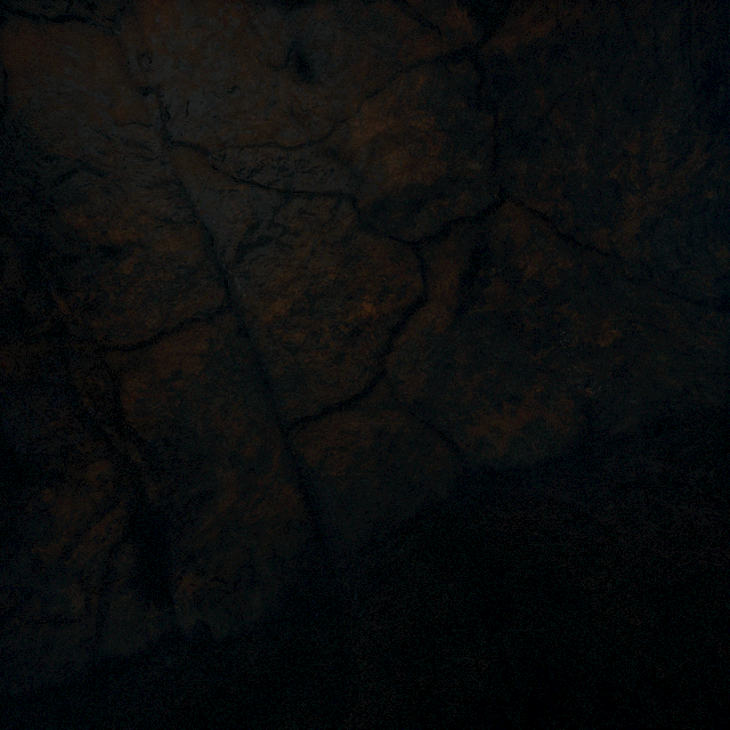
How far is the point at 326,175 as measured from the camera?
11.2ft

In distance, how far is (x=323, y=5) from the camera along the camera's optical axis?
3.05 m

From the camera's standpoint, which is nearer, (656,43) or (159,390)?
(159,390)

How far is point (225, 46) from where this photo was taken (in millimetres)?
2936

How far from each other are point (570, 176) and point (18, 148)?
17.0 feet

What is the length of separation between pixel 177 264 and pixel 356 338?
1.80m

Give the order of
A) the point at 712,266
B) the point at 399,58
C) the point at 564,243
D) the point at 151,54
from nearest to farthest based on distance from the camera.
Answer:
the point at 151,54 < the point at 399,58 < the point at 564,243 < the point at 712,266

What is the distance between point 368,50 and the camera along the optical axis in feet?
10.8

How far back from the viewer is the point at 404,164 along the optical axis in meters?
3.73

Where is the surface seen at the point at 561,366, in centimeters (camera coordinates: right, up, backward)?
(198, -2, -368)

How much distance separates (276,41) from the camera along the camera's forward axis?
3039 millimetres

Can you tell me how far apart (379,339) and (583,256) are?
96.6 inches

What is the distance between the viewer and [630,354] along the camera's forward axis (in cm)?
337

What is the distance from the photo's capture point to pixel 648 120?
13.7ft

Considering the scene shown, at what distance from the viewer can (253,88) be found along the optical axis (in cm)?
311

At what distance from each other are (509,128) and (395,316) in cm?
239

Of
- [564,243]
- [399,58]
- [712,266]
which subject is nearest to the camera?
[399,58]

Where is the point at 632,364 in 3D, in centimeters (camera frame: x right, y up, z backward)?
(245, 1, -335)

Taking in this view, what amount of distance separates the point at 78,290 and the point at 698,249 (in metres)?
6.76

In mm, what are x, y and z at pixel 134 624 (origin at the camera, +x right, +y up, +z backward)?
(-1886, -2119, -2980)

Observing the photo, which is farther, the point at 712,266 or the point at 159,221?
the point at 712,266

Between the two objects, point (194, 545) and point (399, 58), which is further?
point (399, 58)

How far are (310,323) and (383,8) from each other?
2.81 m
